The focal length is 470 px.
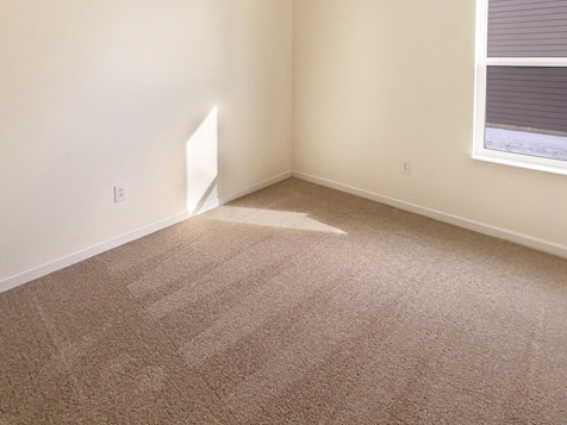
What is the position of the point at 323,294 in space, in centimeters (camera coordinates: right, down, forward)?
(25, 50, 284)

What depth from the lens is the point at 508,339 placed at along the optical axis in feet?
7.68

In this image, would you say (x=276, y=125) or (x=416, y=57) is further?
(x=276, y=125)

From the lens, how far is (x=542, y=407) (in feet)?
6.18

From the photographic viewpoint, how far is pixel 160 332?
8.29 feet

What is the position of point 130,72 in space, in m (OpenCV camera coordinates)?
(-1.12, -1.04, 3.48)

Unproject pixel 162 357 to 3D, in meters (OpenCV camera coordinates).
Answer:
(-0.58, 0.70, 2.32)

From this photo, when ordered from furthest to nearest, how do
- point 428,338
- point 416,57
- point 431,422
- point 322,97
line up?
point 322,97 → point 416,57 → point 428,338 → point 431,422

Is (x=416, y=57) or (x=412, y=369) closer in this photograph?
(x=412, y=369)

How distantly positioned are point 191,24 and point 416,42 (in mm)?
1893

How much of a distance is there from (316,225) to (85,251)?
1.78 m

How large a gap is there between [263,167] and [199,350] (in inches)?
114

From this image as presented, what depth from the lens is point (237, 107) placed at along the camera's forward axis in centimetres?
451

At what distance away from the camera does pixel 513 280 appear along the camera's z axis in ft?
9.63

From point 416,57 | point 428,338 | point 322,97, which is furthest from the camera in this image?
point 322,97

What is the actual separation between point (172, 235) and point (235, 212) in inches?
27.4

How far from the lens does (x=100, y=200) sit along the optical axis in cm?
348

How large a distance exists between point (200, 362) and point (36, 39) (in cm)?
219

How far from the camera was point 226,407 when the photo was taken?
1.98 meters

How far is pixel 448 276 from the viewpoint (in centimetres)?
301

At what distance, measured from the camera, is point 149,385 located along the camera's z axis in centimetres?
214

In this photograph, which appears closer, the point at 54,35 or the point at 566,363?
the point at 566,363

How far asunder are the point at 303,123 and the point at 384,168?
1.16 m
